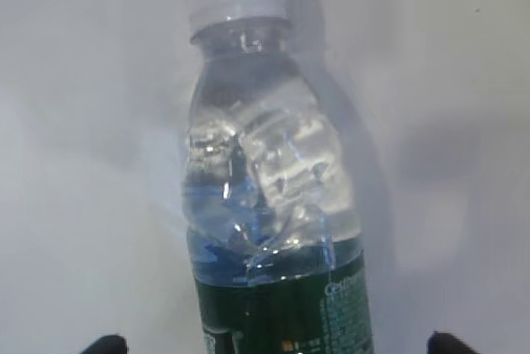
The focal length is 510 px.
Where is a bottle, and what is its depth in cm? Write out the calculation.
Pixel: (274, 242)
Edges: (191, 261), (360, 240)
Size in the image = √((360 - 191)² + (261 - 240)²) = 170 px
Actual size ≈ 5.7 cm
Distance = focal length × actual size / size in the image = 510 × 5.7 / 170 = 17.1 cm
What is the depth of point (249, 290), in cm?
15.8
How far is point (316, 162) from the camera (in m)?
0.164
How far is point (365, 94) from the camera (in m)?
0.210
